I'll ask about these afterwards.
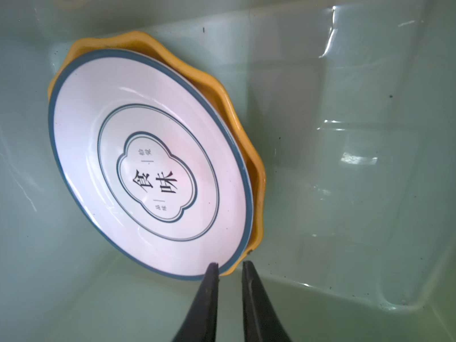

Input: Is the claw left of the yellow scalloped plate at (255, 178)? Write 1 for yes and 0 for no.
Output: 1
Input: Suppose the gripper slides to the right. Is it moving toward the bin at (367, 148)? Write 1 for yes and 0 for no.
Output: 1
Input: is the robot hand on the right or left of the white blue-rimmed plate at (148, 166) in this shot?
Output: right
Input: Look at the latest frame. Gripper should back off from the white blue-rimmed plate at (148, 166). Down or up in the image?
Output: down
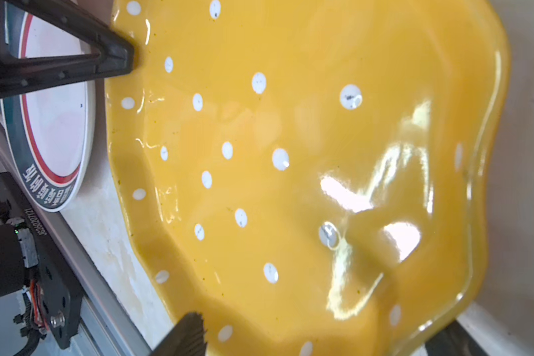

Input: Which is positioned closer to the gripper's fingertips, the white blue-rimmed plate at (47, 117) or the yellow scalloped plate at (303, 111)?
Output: the yellow scalloped plate
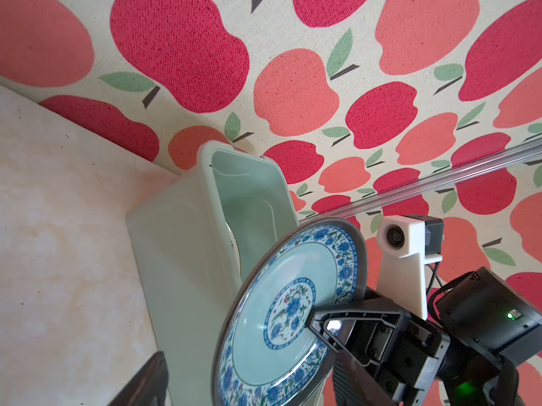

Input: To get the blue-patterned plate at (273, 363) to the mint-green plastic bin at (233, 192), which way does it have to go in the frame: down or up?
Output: up
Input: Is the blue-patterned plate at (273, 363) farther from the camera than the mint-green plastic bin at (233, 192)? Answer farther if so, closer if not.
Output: closer
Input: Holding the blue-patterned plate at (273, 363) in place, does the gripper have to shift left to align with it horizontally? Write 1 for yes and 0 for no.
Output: 0
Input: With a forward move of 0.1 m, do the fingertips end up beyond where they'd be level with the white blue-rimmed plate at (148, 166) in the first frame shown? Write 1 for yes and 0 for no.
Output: 1
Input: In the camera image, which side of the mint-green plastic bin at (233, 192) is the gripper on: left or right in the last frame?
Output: right
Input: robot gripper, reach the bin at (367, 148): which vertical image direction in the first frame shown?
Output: up
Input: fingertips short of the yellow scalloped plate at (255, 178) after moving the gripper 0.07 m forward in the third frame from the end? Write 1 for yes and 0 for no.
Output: 0
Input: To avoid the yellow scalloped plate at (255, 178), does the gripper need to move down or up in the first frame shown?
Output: down
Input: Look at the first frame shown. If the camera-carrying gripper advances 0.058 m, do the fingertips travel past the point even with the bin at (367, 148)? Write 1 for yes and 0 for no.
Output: 1
